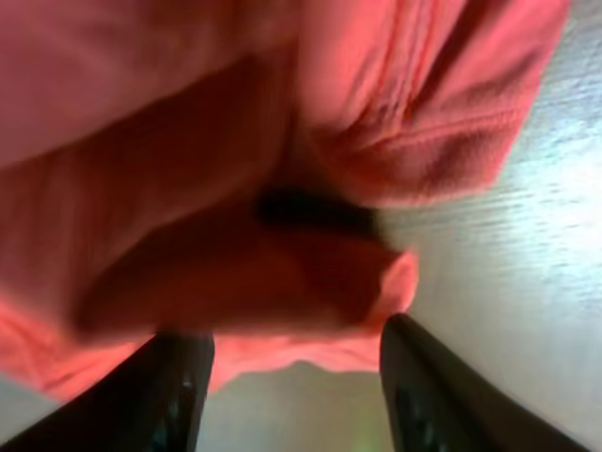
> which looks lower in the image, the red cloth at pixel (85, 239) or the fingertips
The fingertips.
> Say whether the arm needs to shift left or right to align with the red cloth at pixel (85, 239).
Left.
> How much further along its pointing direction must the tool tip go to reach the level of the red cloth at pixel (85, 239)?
Around 0.036m.
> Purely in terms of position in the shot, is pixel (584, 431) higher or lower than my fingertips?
Lower.
